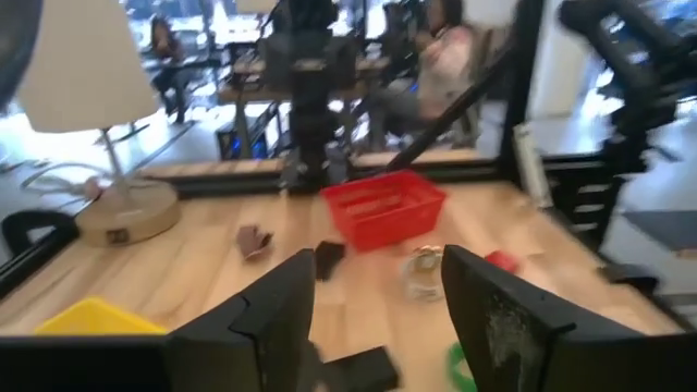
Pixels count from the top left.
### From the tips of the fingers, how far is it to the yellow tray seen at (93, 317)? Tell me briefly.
334 millimetres, roughly.

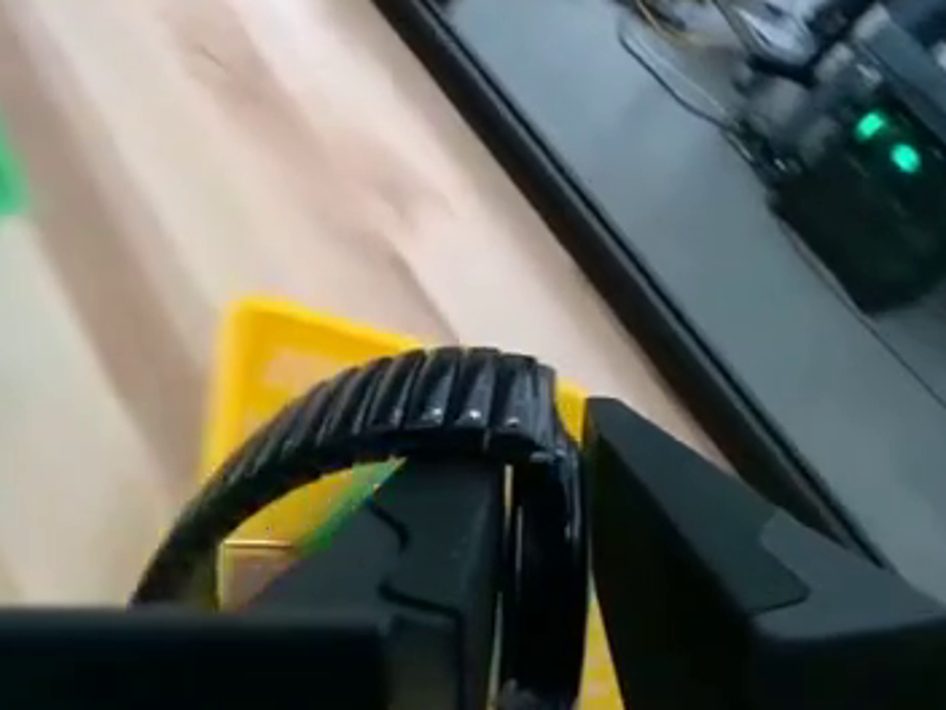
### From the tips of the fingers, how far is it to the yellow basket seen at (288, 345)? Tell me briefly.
132 millimetres, roughly.

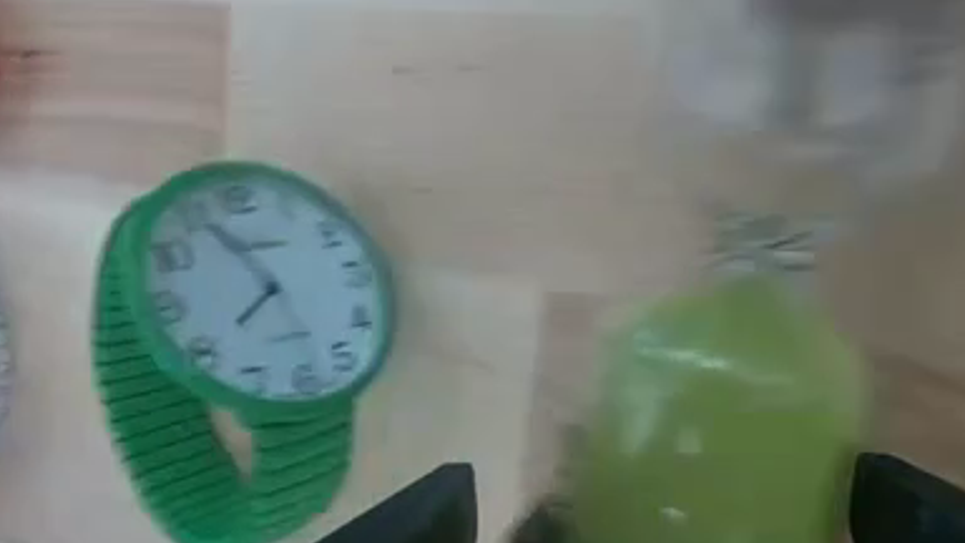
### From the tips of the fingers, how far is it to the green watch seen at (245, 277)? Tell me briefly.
73 millimetres, roughly.

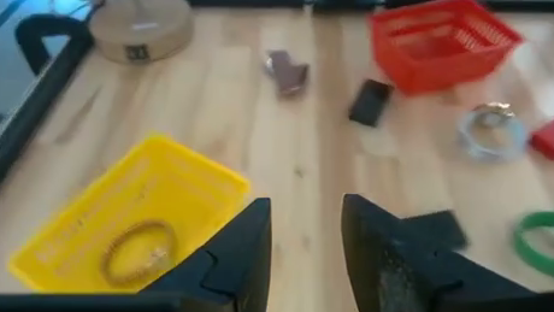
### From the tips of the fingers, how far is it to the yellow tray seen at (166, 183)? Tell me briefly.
293 millimetres, roughly.

